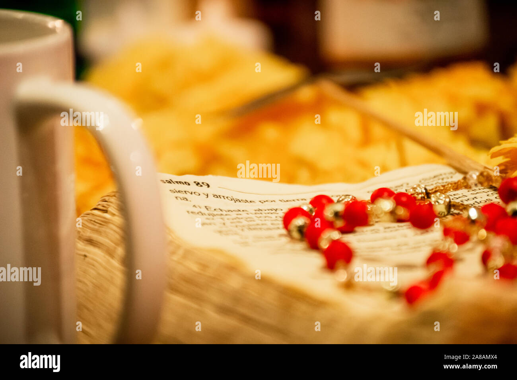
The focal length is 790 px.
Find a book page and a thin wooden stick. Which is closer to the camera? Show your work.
Book page: pixel (292, 260), depth ~ 24.1 cm
Thin wooden stick: pixel (401, 129), depth ~ 35.1 cm
Compare the depths: 24.1 < 35.1
Closer: book page
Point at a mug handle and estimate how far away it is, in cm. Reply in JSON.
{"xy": [130, 192], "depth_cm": 19.2}
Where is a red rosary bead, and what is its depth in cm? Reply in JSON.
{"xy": [337, 253], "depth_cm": 23.8}
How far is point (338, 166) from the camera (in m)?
0.349
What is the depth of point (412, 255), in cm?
24.5
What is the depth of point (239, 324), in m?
0.231
